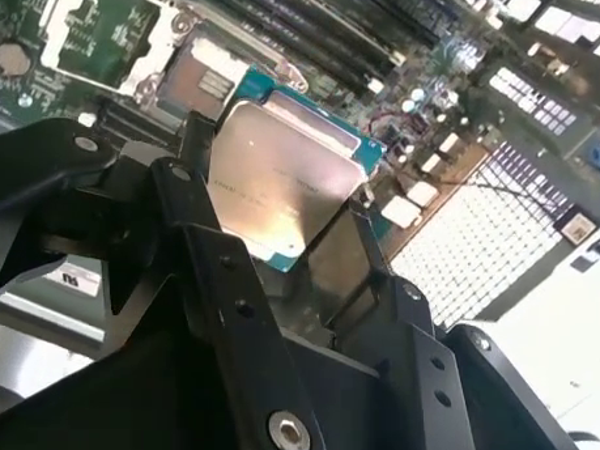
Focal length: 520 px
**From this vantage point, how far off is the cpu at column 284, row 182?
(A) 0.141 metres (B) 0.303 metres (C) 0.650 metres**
A

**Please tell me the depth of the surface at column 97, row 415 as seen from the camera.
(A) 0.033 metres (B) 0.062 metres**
B

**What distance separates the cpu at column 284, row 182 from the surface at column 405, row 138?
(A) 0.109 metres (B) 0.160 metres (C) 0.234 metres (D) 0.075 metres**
C

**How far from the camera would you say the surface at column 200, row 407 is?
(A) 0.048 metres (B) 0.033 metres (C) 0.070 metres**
C

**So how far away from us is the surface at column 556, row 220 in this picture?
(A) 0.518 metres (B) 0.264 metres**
B

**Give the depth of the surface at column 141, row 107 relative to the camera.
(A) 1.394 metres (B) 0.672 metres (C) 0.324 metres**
C

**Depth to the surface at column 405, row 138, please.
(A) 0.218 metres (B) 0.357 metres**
B

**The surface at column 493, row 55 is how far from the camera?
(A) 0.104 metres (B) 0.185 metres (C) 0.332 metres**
C

